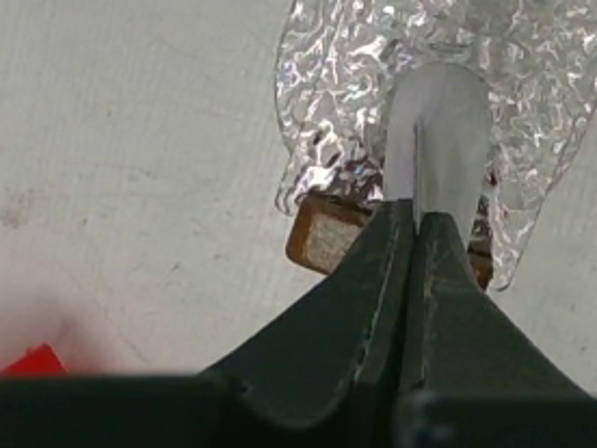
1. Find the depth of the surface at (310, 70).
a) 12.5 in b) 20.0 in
a)
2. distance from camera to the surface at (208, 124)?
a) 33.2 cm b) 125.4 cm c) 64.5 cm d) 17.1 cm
a)
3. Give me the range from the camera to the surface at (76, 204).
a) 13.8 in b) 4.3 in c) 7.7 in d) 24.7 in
a)
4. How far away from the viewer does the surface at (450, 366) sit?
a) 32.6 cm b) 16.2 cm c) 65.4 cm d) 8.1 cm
d)
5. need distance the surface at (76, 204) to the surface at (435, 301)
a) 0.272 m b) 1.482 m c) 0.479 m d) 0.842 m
a)
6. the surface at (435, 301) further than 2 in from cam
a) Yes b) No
a)
